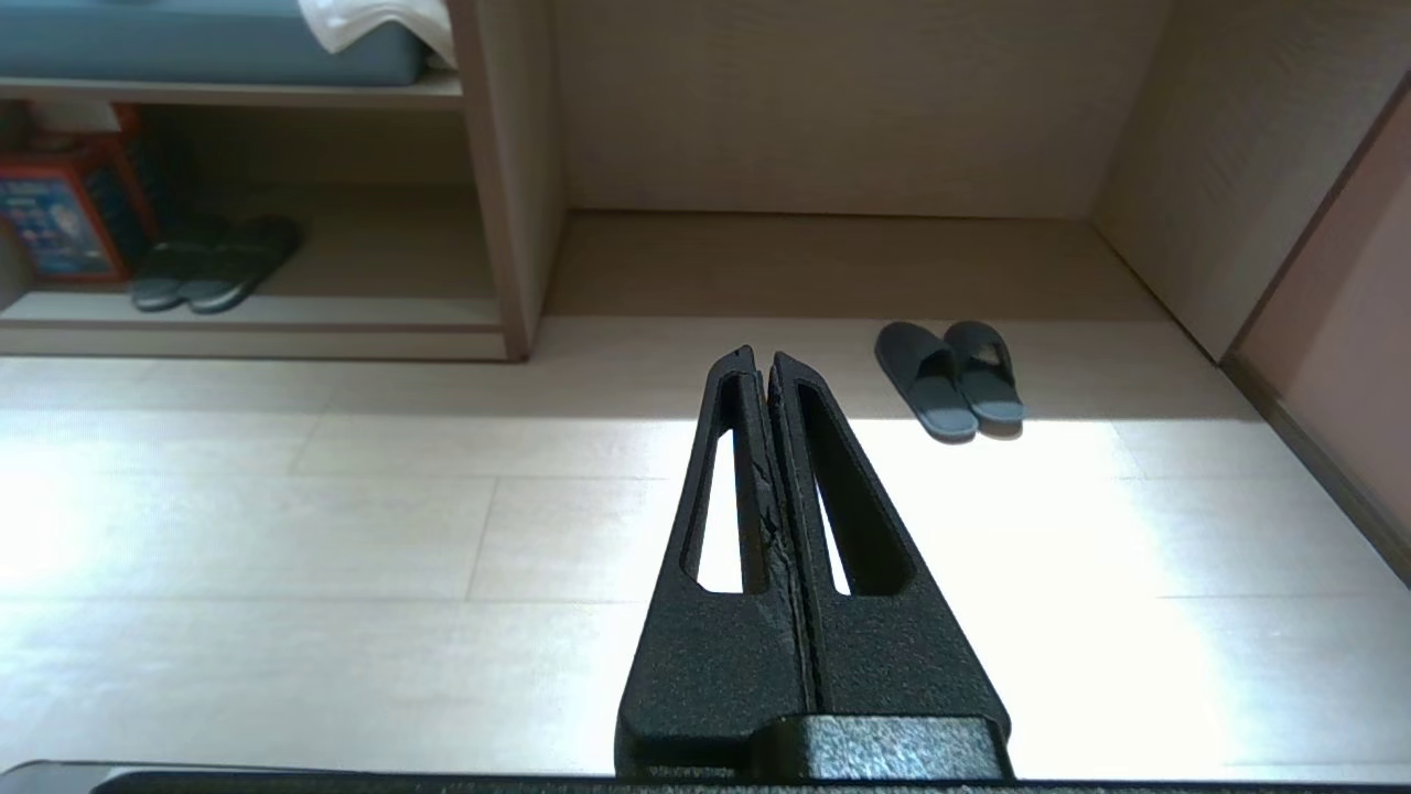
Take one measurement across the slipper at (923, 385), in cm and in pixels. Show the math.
True size ≈ 11.1 cm
Opposite edges: (904, 400), (958, 360)
Size in the image = √((958 - 904)² + (400 - 360)²) = 67 px
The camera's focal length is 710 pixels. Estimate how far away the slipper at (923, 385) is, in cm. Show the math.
Depth = focal length × true size / size in the image = 710 × 11.1 / 67 = 117.6 cm
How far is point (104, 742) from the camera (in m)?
0.702
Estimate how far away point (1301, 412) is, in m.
1.053
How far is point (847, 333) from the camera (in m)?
1.256
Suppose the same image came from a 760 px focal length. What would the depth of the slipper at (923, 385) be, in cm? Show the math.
Depth = focal length × true size / size in the image = 760 × 11.1 / 67 = 125.9 cm
